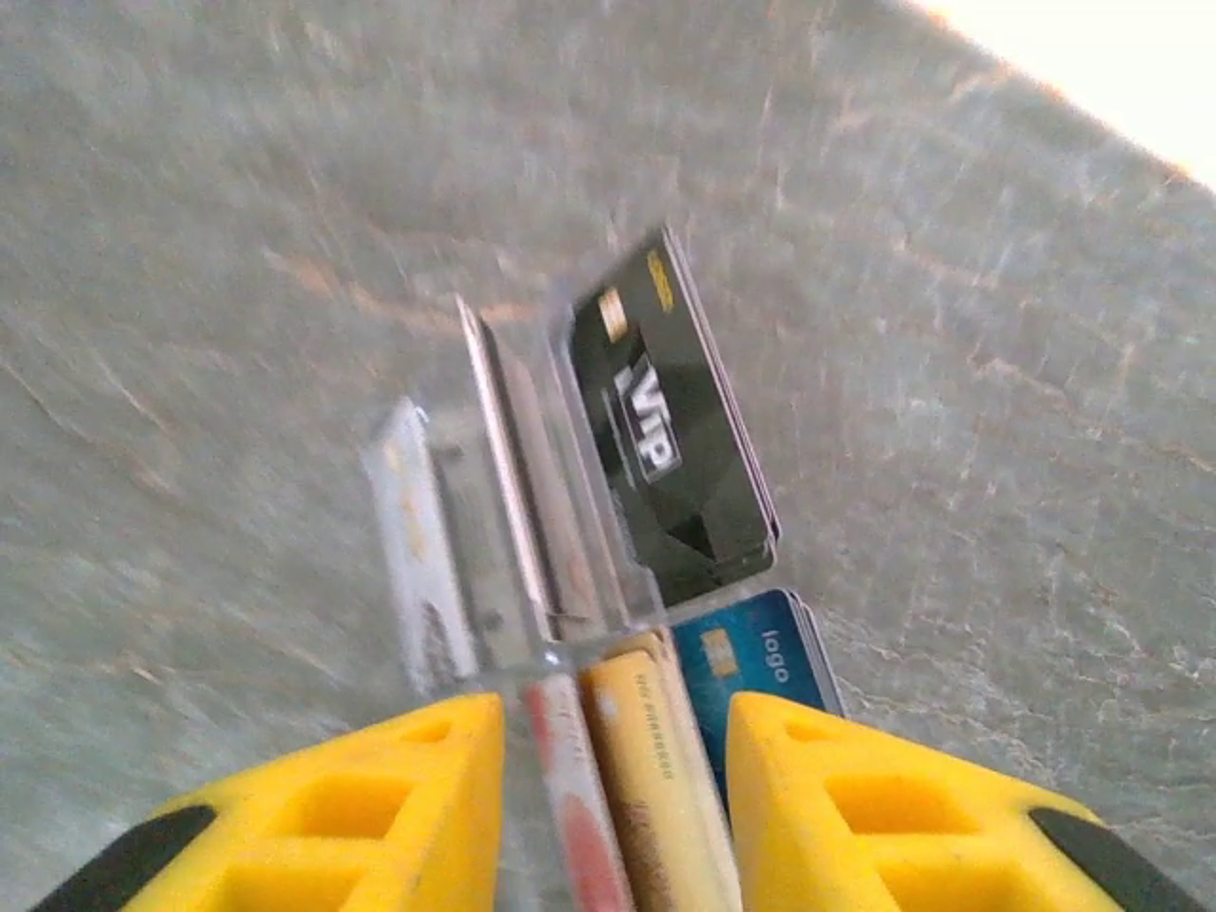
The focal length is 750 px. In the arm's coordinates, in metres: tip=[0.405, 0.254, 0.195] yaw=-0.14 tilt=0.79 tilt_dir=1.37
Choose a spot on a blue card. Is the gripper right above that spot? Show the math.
Blue card: at (760, 665)
Where the gripper would land: (593, 718)
Offset right in the picture ≈ 0.039 m
Offset up in the picture ≈ 0.013 m
Picture right, in the arm's axes = (cos(yaw), sin(yaw)) = (cos(-0.14), sin(-0.14)) = (0.990, -0.140)
Picture up, in the arm's axes = (-sin(yaw), cos(yaw)) = (0.140, 0.990)
Move = offset right × picture right + offset up × picture up = 0.039 × (0.990, -0.140) + 0.013 × (0.140, 0.990) = (0.040, 0.007) m
New position = tip + move = (0.405, 0.254) + (0.040, 0.007) = (0.445, 0.261) m
Distance to move = √(0.040² + 0.007²) = 0.041 m
Lined up (within 0.02 m)? 0.041 ≥ 0.02, so no
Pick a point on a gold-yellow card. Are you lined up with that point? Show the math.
Gold-yellow card: at (656, 779)
Where the gripper would land: (593, 718)
Offset right in the picture ≈ 0.015 m
Offset up in the picture ≈ -0.013 m
Picture right, in the arm's axes = (cos(yaw), sin(yaw)) = (cos(-0.14), sin(-0.14)) = (0.990, -0.140)
Picture up, in the arm's axes = (-sin(yaw), cos(yaw)) = (0.140, 0.990)
Move = offset right × picture right + offset up × picture up = 0.015 × (0.990, -0.140) + (-0.013) × (0.140, 0.990) = (0.013, -0.015) m
New position = tip + move = (0.405, 0.254) + (0.013, -0.015) = (0.418, 0.239) m
Distance to move = √(0.013² + (-0.015)²) = 0.01985 m
Lined up (within 0.02 m)? 0.01985 < 0.02, so yes
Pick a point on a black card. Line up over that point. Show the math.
Black card: at (673, 456)
Where the gripper would land: (593, 718)
Offset right in the picture ≈ 0.019 m
Offset up in the picture ≈ 0.063 m
Picture right, in the arm's axes = (cos(yaw), sin(yaw)) = (cos(-0.14), sin(-0.14)) = (0.990, -0.140)
Picture up, in the arm's axes = (-sin(yaw), cos(yaw)) = (0.140, 0.990)
Move = offset right × picture right + offset up × picture up = 0.019 × (0.990, -0.140) + 0.063 × (0.140, 0.990) = (0.028, 0.060) m
New position = tip + move = (0.405, 0.254) + (0.028, 0.060) = (0.433, 0.314) m
Distance to move = √(0.028² + 0.060²) = 0.066 m
Lined up before the move (within 0.02 m)? 0.066 ≥ 0.02, so no
